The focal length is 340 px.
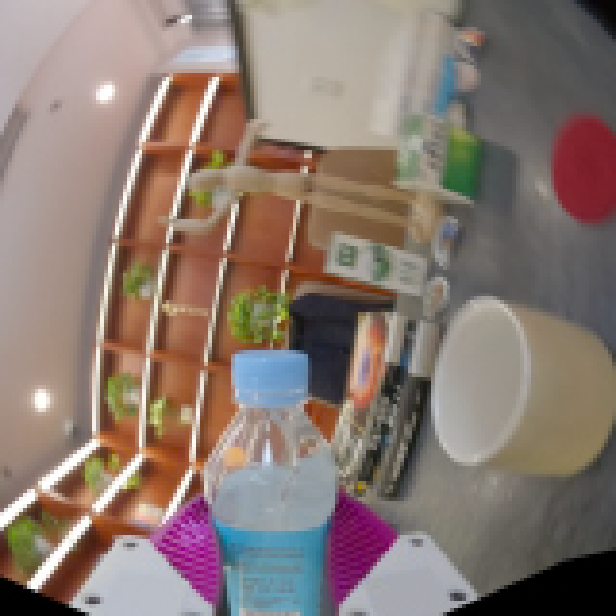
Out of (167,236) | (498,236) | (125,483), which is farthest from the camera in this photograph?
(167,236)

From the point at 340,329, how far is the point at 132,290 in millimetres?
1862

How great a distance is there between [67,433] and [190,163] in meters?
2.369

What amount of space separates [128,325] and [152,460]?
1.172 metres

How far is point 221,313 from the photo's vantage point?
2.449 metres

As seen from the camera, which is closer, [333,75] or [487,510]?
[487,510]

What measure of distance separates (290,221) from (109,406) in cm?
212.0

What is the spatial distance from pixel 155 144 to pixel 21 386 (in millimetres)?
2032

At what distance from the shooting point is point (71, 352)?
2074mm

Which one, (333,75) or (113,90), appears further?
(113,90)

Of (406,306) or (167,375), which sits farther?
(167,375)

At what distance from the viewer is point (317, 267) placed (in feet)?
8.193

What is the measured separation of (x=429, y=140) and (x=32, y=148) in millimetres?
2080

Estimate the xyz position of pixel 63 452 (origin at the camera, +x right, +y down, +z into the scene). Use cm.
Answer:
(-193.6, 110.3, 196.8)

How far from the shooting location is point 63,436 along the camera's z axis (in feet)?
6.504

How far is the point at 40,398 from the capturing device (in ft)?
5.614

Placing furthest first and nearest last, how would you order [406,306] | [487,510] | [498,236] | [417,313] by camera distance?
[406,306] > [417,313] > [498,236] > [487,510]

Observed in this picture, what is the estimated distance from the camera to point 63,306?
193.0 cm

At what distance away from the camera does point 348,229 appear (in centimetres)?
102.0

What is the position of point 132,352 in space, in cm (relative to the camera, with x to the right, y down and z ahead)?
(-129.8, 30.4, 225.1)

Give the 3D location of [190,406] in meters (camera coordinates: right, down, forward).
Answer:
(-0.914, 0.758, 2.440)

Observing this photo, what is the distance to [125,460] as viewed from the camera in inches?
87.47

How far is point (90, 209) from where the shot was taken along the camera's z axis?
204.7 cm
